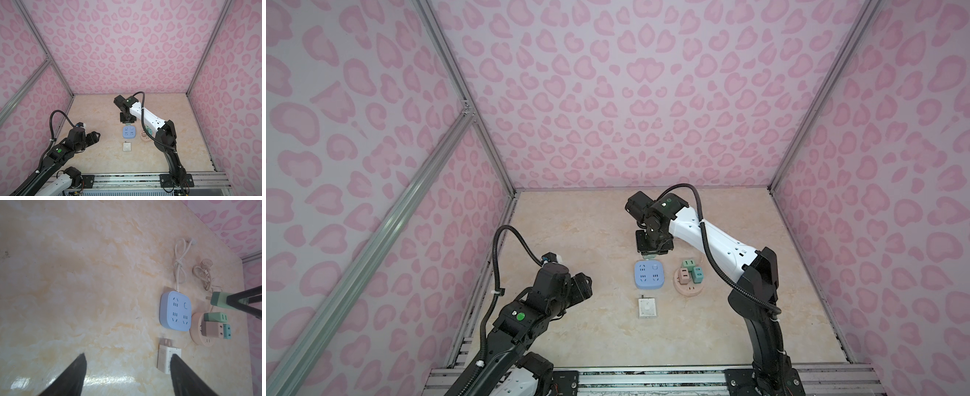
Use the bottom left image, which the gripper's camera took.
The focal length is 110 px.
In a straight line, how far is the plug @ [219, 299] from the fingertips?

Approx. 21.8 centimeters

